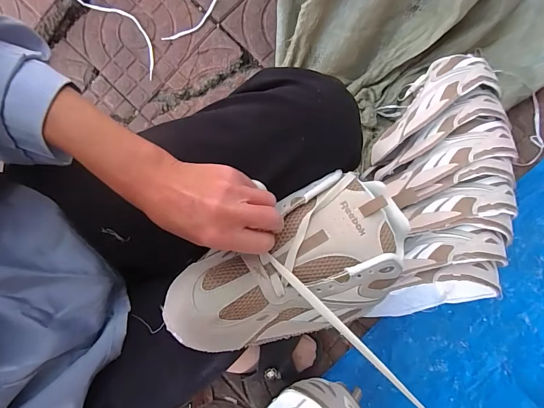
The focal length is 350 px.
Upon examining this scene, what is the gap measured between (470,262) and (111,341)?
1.588ft

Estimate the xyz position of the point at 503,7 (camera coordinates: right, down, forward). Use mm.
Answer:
(440, -374, 666)

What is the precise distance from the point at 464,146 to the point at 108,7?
78.7 cm

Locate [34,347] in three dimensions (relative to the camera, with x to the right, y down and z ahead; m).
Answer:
(-0.185, 0.112, 0.274)

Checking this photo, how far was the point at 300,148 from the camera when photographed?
31.3cm

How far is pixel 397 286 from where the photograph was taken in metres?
0.544

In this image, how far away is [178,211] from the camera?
264 mm

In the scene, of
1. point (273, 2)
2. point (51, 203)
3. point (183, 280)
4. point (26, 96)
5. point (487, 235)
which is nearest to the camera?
point (26, 96)

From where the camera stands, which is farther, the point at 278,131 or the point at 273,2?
the point at 273,2

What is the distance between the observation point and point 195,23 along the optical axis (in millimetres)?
759

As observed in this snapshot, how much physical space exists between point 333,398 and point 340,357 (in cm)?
10.6

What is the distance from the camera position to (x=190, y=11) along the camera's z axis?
30.01 inches

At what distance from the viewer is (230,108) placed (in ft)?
1.074

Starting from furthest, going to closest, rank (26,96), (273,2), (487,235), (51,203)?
(273,2) → (487,235) → (51,203) → (26,96)

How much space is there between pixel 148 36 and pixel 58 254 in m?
0.611

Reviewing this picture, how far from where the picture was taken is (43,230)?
33.6cm

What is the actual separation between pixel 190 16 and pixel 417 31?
18.51 inches

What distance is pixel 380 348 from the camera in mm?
643

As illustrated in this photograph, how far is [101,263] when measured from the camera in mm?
349

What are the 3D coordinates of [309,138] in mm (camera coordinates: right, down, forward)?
(33, -58, 310)

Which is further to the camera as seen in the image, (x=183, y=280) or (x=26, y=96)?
(x=183, y=280)

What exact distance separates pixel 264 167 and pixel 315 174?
5.1 cm

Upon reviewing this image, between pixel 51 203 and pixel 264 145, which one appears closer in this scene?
pixel 264 145
